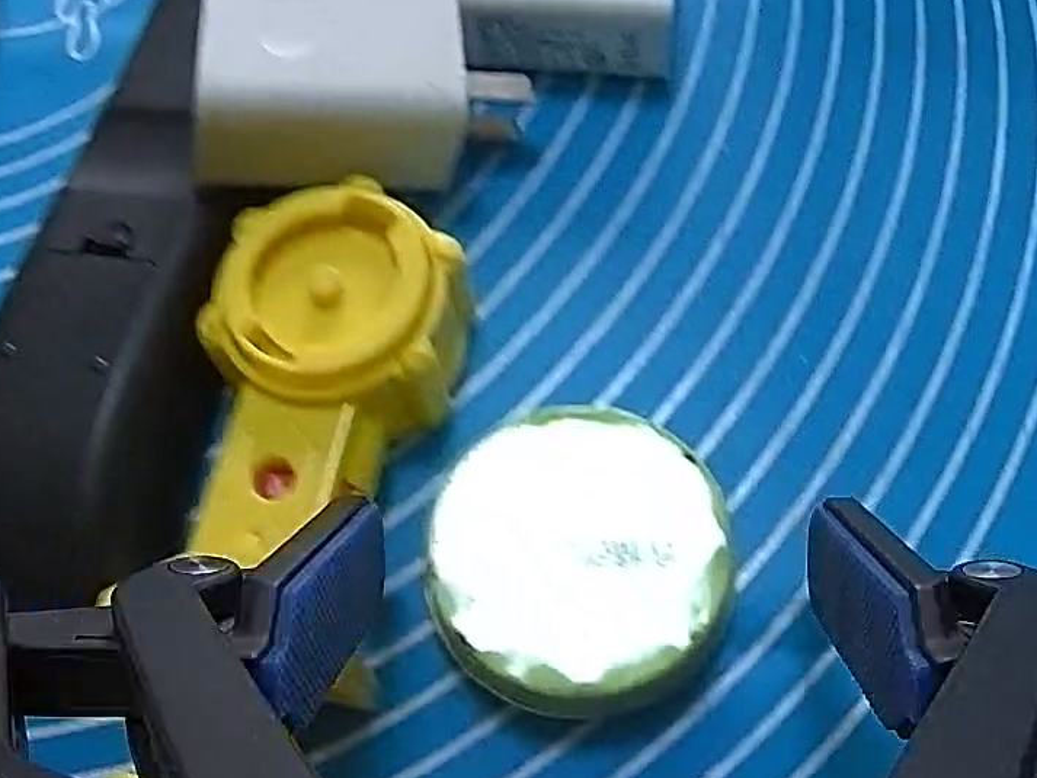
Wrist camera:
The round green tin seen at (582, 559) is the destination. Which way should the yellow toy be pushed: left or right?
A) right
B) left
=> A
With respect to the image's vertical axis, is the round green tin seen at (582, 559) displaced down or up from the yellow toy?
A) down
B) up
=> A
From what you can see, is the round green tin seen at (582, 559) too wide to fit between fingers opened to 2 cm?
A) No
B) Yes
=> B
